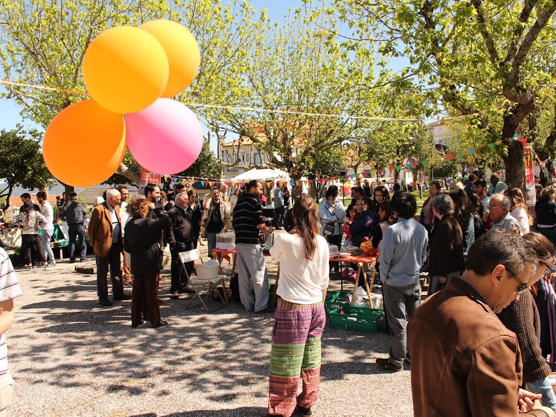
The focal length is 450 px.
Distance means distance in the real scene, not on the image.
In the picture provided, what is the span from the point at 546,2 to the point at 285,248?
6075 mm

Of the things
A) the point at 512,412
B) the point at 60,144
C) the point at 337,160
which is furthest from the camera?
the point at 337,160

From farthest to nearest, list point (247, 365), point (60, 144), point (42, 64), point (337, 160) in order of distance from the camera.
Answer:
point (337, 160), point (42, 64), point (247, 365), point (60, 144)

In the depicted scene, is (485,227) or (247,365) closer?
(247,365)

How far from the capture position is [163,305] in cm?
680

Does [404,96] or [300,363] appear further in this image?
[404,96]

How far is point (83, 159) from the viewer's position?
2.70 m

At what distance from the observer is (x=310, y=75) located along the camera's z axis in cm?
1749

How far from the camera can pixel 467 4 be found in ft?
23.6

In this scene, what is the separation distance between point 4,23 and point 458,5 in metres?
13.0

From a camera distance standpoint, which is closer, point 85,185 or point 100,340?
point 85,185

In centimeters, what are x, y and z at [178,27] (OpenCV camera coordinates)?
(-67, -122, 303)

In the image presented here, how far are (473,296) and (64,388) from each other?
12.9ft

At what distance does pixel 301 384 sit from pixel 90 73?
313 centimetres

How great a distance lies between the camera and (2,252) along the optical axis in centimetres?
245

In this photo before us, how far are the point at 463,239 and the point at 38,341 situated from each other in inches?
208

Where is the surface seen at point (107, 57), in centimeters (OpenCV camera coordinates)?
(-93, -83, 245)

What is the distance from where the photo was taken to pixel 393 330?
4280mm

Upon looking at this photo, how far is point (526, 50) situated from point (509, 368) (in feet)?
23.7

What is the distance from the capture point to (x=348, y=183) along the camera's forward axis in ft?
54.7

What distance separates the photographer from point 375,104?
15925 millimetres

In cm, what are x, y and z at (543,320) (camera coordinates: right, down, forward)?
(245, 104, 422)

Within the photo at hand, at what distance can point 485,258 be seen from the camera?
1.66m
